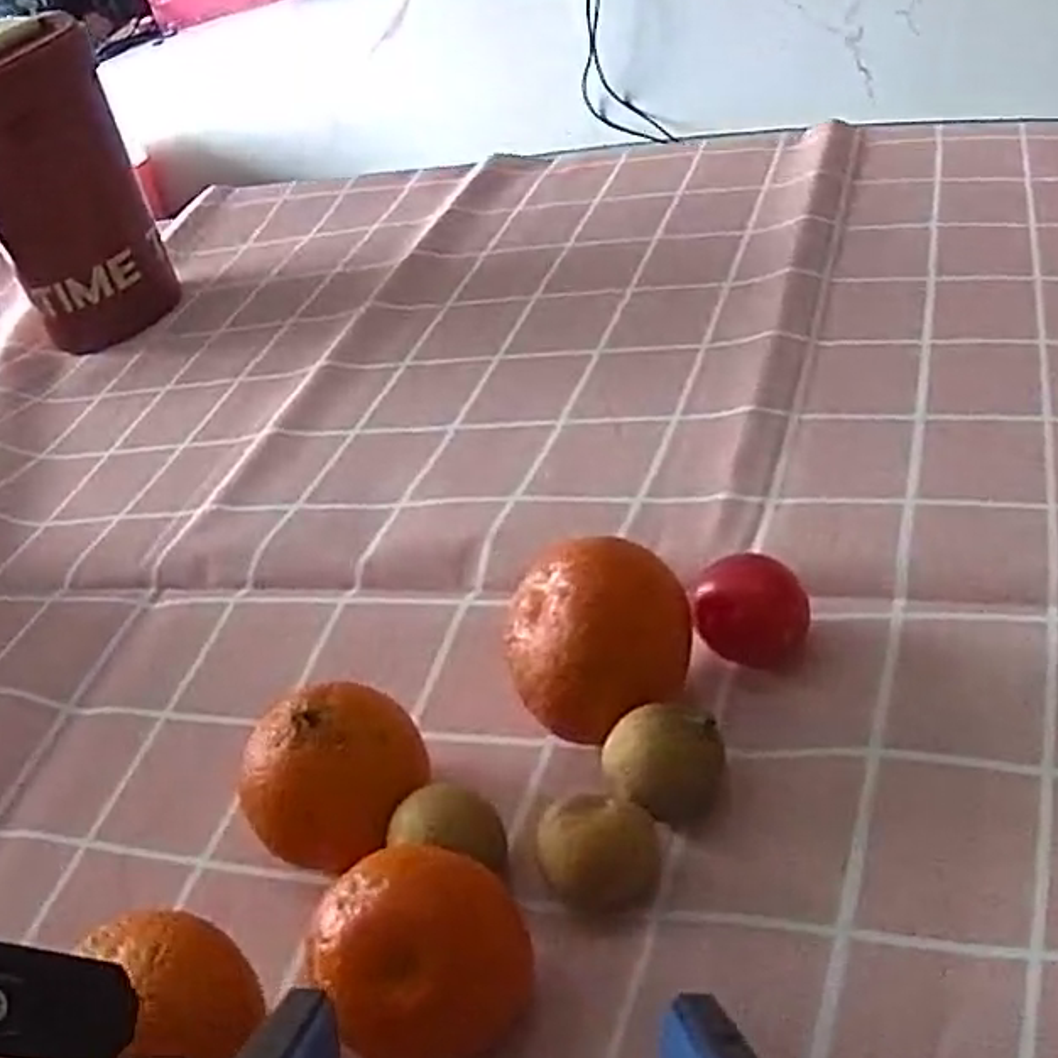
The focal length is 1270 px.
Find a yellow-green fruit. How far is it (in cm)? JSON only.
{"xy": [440, 813], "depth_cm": 25.8}
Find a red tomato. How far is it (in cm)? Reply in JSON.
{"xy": [751, 609], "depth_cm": 28.4}
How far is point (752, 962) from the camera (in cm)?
23.9
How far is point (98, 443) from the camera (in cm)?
48.5
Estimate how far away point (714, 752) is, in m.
0.260
